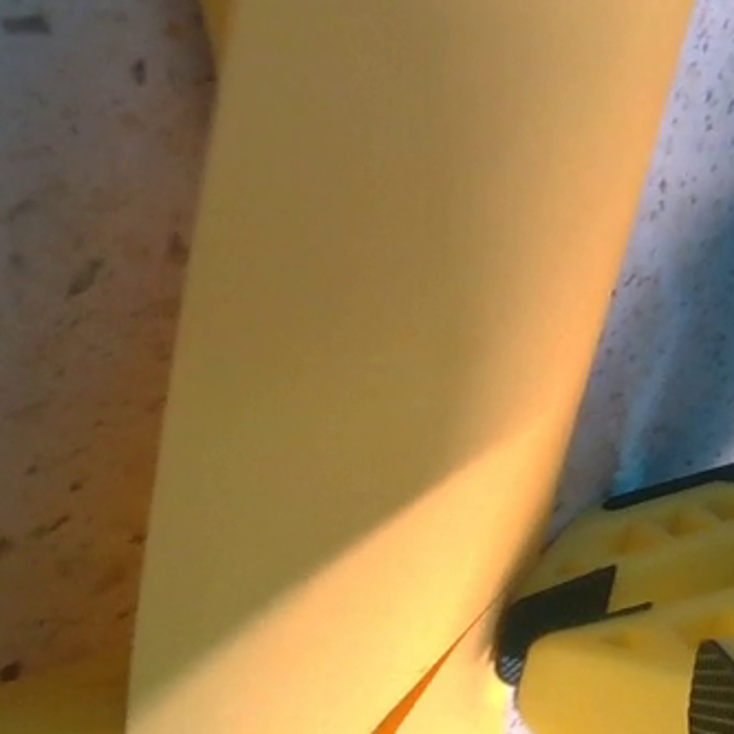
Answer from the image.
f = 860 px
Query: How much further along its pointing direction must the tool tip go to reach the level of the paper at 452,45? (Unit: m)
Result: 0.017 meters
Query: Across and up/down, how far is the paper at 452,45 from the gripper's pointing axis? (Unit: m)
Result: 0.001 meters left, 0.063 meters up
